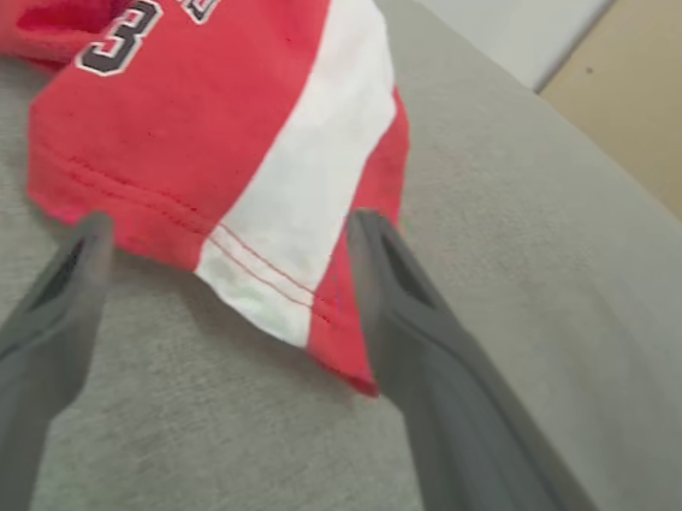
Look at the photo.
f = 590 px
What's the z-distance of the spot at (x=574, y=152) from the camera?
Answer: 52.9 centimeters
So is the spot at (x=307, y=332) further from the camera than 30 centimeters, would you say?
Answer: no
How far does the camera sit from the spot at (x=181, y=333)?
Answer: 17.5 centimeters
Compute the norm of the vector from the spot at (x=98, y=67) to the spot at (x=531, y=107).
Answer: 47.1 centimeters
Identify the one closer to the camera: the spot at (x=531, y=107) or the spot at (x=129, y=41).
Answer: the spot at (x=129, y=41)
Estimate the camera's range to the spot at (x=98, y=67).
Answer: 16.2 centimeters
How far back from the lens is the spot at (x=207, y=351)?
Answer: 17.7 centimeters
